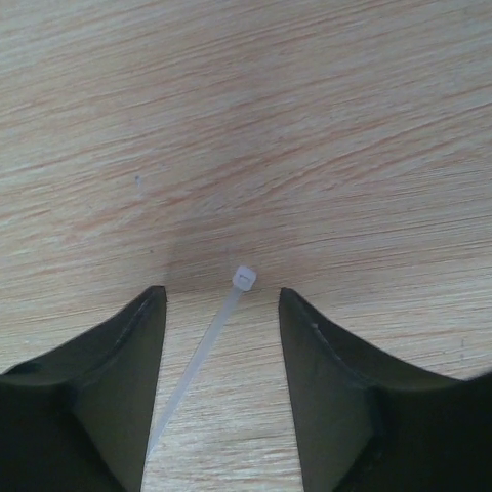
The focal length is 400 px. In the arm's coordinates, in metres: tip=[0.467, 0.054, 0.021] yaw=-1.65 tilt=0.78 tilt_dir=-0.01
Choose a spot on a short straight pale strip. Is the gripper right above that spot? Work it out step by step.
Short straight pale strip: at (244, 279)
Going straight down, the gripper lands at: (221, 293)
Gap right in the image ≈ 0.010 m
Gap up in the image ≈ 0.006 m
Image right, in the arm's axes = (cos(yaw), sin(yaw)) = (cos(-1.65), sin(-1.65)) = (-0.079, -0.997)
Image up, in the arm's axes = (-sin(yaw), cos(yaw)) = (0.997, -0.079)
Move = gap right × image right + gap up × image up = 0.010 × (-0.079, -0.997) + 0.006 × (0.997, -0.079) = (0.005, -0.010) m
Target = tip + move = (0.467, 0.054) + (0.005, -0.010) = (0.472, 0.044) m
Length of the move = √(0.005² + (-0.010)²) = 0.011 m
Lined up (within 0.02 m)? 0.011 < 0.02, so yes
